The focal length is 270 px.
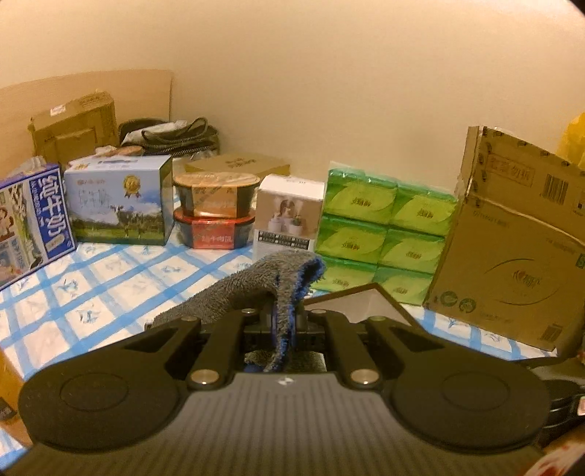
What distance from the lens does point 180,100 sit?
1445mm

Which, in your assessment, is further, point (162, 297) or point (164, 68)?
point (164, 68)

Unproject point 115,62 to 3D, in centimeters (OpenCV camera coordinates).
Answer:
(-93.0, -92.7, 106.0)

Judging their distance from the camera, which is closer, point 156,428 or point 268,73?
point 156,428

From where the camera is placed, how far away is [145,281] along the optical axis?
514 millimetres

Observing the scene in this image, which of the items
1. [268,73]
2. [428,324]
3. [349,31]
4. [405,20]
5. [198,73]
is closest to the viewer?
[428,324]

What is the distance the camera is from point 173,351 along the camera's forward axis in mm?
68

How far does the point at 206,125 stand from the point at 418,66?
1023mm

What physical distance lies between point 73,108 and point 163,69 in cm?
71.4

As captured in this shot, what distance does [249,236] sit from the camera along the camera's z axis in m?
0.684

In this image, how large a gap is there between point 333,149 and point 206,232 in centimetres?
69.9

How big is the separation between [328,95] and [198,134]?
2.198ft

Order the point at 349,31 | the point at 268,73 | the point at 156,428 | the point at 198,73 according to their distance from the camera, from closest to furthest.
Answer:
the point at 156,428, the point at 349,31, the point at 268,73, the point at 198,73

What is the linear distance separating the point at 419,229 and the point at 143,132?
3.867 ft

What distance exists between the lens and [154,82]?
1.317m

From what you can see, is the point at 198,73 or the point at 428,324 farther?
the point at 198,73

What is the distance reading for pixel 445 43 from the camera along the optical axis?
0.685 m

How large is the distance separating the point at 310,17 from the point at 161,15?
972 millimetres

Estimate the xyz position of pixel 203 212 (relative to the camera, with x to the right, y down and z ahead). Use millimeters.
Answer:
(-190, -43, 612)

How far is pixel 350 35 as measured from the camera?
859 mm

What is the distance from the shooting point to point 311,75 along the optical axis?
1014mm

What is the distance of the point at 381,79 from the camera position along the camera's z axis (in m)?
0.877

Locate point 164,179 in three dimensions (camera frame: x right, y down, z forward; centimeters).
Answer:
(-29.0, -12.4, 60.5)
